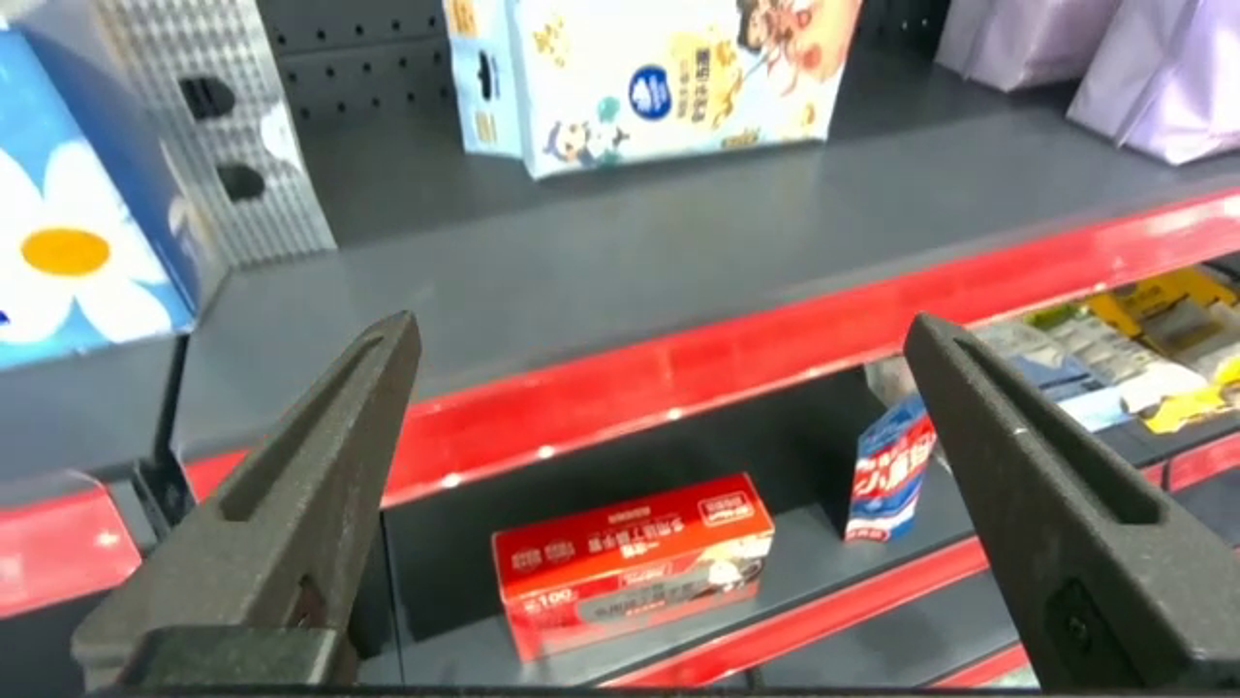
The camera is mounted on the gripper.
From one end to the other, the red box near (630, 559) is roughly 23.6 cm.
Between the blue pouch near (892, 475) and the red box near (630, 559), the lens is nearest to the red box.
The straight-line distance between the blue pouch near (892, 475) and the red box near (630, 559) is 27.9 cm.
